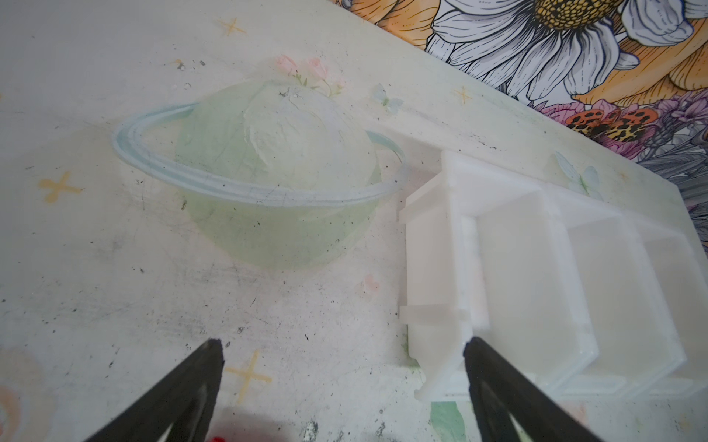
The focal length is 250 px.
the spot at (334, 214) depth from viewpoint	24.1 cm
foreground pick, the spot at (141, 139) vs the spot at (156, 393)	the spot at (156, 393)
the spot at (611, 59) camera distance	37.6 cm
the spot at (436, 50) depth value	41.0 cm
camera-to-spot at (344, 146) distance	27.3 cm
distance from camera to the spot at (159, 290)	17.6 cm
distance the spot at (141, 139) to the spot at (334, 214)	17.2 cm
